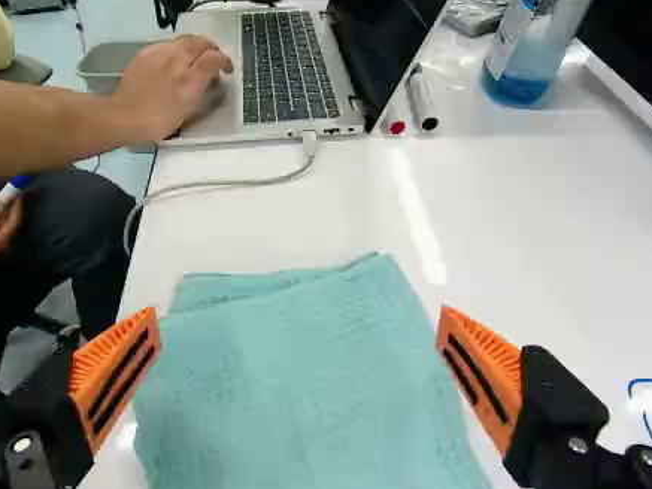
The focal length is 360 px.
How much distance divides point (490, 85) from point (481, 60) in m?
0.08

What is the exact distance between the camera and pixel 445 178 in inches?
13.76

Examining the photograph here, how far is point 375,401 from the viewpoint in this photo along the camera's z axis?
21.3cm

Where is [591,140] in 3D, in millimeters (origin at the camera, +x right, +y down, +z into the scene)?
(279, -110, 399)

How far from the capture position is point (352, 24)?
442mm

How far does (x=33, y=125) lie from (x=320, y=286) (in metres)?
0.27

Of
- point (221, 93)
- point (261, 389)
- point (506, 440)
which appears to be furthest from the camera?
point (221, 93)

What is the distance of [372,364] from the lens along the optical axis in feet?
0.74

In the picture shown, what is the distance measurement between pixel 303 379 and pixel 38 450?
0.463 ft

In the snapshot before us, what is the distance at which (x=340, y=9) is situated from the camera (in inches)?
19.01

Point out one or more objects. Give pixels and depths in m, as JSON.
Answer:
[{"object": "flat green cloth towel", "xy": [302, 439], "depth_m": 0.195}]

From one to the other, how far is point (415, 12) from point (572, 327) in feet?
0.94

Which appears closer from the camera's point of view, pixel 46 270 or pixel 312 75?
pixel 312 75

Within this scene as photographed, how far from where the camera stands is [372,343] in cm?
23.5

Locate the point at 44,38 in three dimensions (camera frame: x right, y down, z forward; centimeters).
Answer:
(-181.0, -132.9, 207.2)

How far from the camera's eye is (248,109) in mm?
381

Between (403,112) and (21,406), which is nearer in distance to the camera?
(21,406)

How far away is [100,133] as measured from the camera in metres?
0.30
